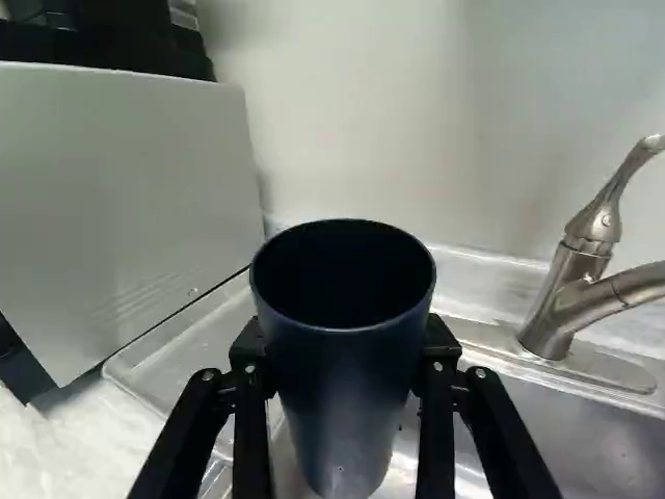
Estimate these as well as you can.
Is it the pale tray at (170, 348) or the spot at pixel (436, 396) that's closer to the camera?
the spot at pixel (436, 396)
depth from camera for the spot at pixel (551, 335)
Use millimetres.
approx. 293 mm
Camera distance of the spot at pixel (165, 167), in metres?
approx. 0.304 m
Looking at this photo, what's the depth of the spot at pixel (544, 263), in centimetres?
approx. 37.1 cm
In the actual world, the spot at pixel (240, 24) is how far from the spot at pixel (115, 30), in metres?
approx. 0.228 m
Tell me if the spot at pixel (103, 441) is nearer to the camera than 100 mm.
no
